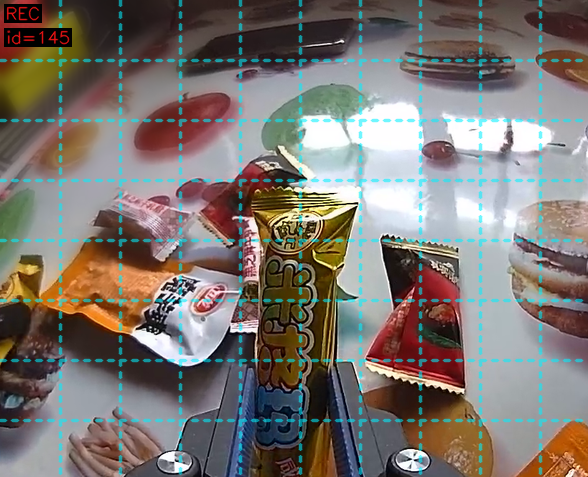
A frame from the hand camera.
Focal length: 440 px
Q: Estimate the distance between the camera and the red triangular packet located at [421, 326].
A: It's about 0.15 m away.
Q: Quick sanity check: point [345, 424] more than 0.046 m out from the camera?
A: Yes
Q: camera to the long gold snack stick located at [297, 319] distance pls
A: I'd say 0.12 m.
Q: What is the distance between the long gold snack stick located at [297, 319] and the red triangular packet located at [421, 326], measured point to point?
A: Roughly 0.05 m.
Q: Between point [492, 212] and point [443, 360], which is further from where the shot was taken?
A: point [492, 212]
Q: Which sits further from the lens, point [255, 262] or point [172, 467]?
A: It would be point [255, 262].
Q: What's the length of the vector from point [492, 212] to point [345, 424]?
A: About 0.15 m apart.
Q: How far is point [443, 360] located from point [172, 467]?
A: About 0.11 m.
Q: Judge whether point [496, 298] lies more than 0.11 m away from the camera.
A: Yes
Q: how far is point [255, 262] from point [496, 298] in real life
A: 0.10 m or so.
